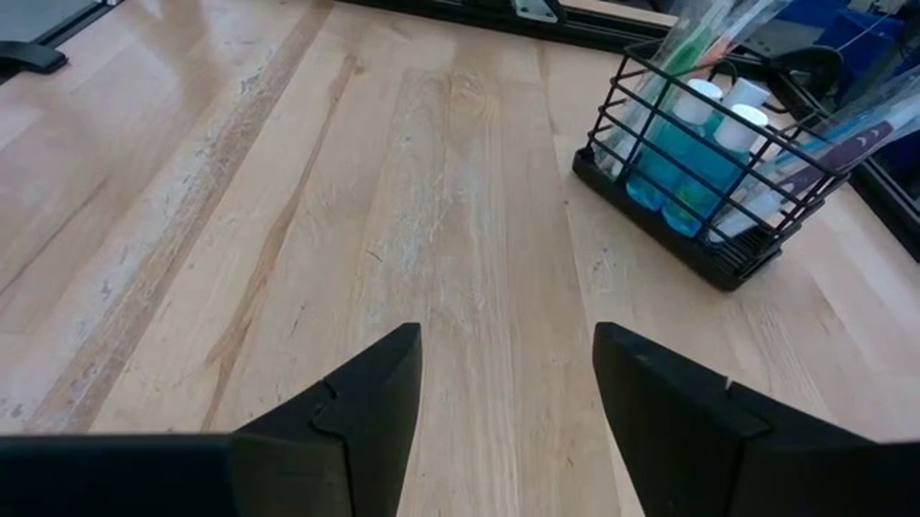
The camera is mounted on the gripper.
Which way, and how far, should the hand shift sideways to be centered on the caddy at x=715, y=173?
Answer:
15.0 cm to the right.
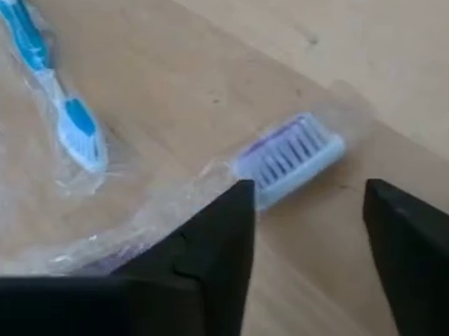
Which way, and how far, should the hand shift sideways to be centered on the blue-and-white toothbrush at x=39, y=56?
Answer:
10.8 cm to the left.
